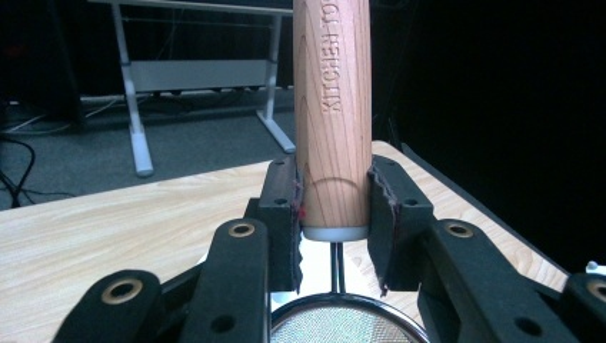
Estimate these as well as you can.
Point to a wooden handle. Answer in JSON.
Answer: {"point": [332, 107]}
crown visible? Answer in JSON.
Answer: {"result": false}
